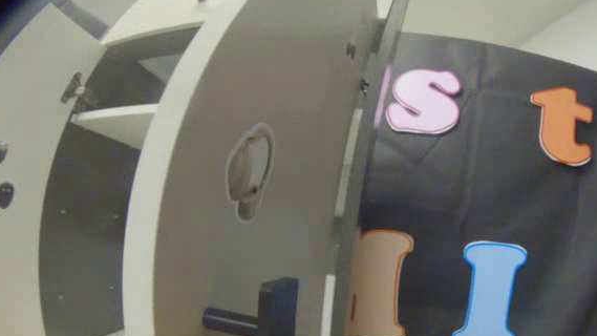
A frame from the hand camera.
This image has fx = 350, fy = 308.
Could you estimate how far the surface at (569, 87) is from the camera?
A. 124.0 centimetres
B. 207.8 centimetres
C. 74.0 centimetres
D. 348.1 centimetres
C. 74.0 centimetres
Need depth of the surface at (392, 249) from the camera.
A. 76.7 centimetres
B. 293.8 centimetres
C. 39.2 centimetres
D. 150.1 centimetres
A. 76.7 centimetres
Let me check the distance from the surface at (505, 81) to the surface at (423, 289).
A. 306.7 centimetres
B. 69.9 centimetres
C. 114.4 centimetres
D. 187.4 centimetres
B. 69.9 centimetres
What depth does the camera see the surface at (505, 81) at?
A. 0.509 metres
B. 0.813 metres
B. 0.813 metres
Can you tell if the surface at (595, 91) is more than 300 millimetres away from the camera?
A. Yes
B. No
A. Yes
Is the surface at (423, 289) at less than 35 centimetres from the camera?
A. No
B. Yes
A. No
